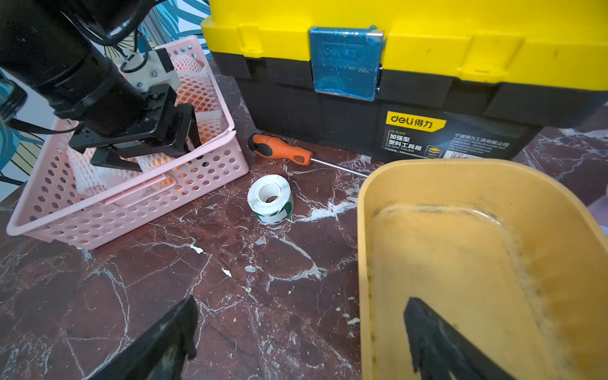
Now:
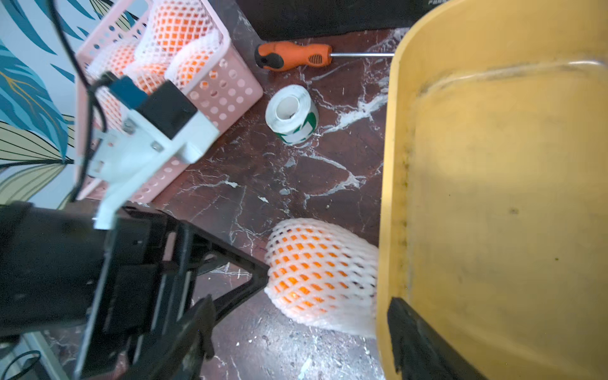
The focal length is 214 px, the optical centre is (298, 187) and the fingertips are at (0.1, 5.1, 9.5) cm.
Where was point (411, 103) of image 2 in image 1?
[368, 221]
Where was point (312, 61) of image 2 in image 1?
[295, 159]
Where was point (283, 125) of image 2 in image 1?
[262, 207]
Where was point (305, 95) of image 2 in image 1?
[286, 186]
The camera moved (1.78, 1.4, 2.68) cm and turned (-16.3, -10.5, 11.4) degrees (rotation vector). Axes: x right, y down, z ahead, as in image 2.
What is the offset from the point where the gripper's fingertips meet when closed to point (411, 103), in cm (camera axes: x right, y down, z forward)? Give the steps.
Same point in image 1: (368, 221)
Lens distortion: small, but non-square pixels can throw off triangulation
Depth ≈ 18.9 cm
Right of the camera ≈ 10.0 cm
Down from the camera ≈ -6.9 cm
Offset = (right, down, depth) - fingertips = (10.0, -6.9, 18.9) - (0.1, 5.1, 9.5) = (9.9, -12.0, 9.4) cm
Between the fingers? no
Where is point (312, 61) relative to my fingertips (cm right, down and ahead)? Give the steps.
Same point in image 1: (295, 159)
Lens distortion: small, but non-square pixels can throw off triangulation
Depth ≈ 24.9 cm
Right of the camera ≈ 1.6 cm
Down from the camera ≈ -13.6 cm
Offset = (right, down, depth) - fingertips = (1.6, -13.6, 24.9) - (0.1, 5.1, 9.5) = (1.5, -18.7, 15.4) cm
Between the fingers? no
